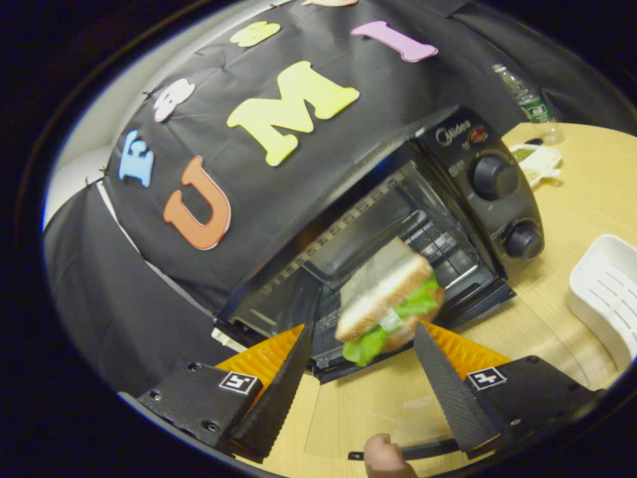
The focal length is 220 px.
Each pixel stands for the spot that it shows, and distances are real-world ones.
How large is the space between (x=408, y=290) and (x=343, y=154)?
478 mm

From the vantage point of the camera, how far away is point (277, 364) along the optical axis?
91 mm

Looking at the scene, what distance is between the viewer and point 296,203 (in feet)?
2.023

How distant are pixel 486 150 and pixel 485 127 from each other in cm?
2.1

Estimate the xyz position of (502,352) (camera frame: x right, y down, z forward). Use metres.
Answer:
(0.165, 0.123, 0.113)

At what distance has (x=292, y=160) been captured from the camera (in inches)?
22.46

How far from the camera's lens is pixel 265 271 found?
19.1cm

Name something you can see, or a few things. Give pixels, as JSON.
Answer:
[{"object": "black electric oven", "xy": [395, 198]}, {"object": "small white dish", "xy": [537, 162]}, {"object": "white slotted tray", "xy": [616, 293]}, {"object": "plastic bottle", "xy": [527, 103]}]

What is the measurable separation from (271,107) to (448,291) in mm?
679

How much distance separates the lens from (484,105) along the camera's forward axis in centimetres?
37.3

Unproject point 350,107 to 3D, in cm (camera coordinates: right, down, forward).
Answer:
(6.7, -41.9, 48.3)

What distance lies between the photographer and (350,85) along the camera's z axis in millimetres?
454

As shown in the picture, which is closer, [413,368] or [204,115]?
[413,368]

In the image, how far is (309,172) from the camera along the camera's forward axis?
22.61 inches

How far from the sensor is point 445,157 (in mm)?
112

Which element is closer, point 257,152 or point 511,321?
point 511,321

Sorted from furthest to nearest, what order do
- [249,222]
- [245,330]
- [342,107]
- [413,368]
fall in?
[249,222]
[342,107]
[245,330]
[413,368]

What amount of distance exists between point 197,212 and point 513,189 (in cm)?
81.8
